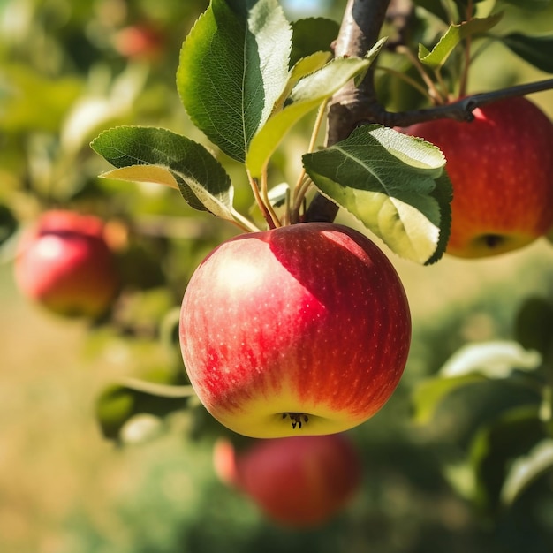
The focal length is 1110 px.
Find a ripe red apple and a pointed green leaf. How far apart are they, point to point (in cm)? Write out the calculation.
Ripe red apple: at (294, 330), depth ≈ 36.2 cm
Pointed green leaf: at (388, 188), depth ≈ 34.7 cm
Offset in the image plane ≈ 5.4 cm
Depth offset = 36.2 - 34.7 = 1.5 cm
Total distance = sqrt(offset in the image plane^2 + depth offset^2) = sqrt(5.4^2 + 1.5^2) = 5.6 cm
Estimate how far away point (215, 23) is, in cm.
37.7
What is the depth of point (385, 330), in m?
0.372
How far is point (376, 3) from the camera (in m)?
0.394
